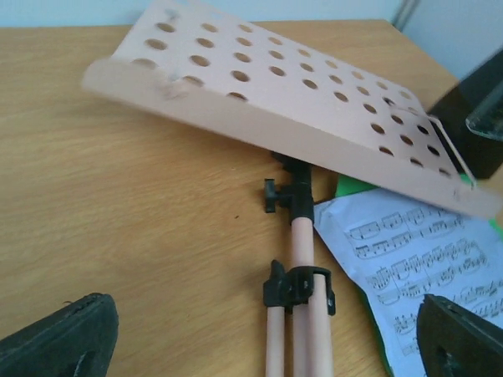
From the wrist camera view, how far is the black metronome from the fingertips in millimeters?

405 millimetres

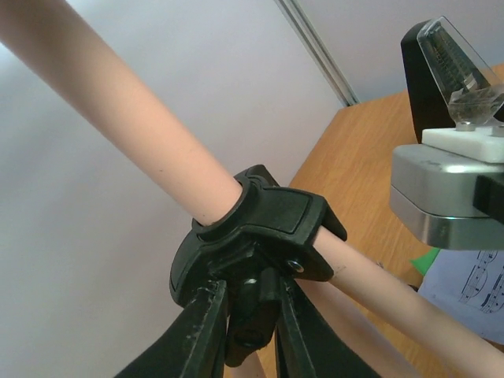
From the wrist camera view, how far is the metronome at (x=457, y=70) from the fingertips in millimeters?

404 millimetres

